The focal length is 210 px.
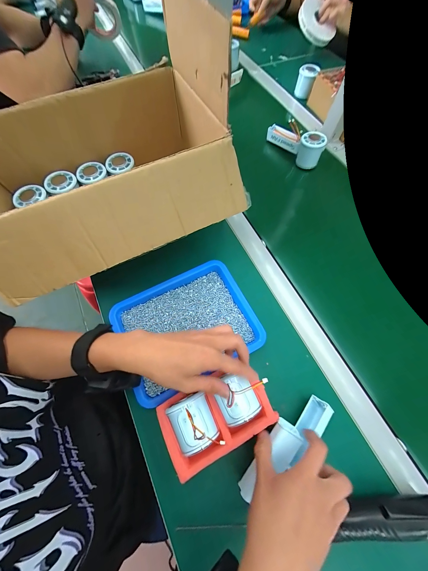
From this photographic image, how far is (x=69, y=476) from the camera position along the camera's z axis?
0.253 m

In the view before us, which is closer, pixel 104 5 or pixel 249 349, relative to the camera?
pixel 249 349

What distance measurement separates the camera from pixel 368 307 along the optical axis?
0.858m

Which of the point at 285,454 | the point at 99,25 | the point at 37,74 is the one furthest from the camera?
the point at 99,25

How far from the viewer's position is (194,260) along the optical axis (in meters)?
0.439

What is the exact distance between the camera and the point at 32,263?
274 mm

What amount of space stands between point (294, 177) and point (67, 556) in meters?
0.765

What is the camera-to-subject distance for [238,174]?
33.1 centimetres

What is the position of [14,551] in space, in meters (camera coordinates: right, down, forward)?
(-0.167, 0.221, 0.177)

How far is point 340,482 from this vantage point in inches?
9.14

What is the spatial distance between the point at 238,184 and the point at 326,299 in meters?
0.783

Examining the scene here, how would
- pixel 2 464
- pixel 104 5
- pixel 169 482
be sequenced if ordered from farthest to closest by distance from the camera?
pixel 104 5
pixel 169 482
pixel 2 464

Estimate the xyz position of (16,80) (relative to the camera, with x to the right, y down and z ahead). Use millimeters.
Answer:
(-447, -465, 482)

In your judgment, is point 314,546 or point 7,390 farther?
point 7,390

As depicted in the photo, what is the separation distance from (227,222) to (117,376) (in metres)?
0.303

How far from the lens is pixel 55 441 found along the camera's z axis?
0.888 feet

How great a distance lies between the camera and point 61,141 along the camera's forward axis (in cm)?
43.1

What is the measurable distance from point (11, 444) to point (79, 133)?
0.520 metres

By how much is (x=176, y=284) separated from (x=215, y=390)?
196 mm

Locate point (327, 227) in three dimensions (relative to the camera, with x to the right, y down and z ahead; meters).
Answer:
(0.443, -0.225, 0.829)

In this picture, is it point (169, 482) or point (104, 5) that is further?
point (104, 5)

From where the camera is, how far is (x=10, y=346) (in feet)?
0.889

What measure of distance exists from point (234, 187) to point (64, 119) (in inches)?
13.36
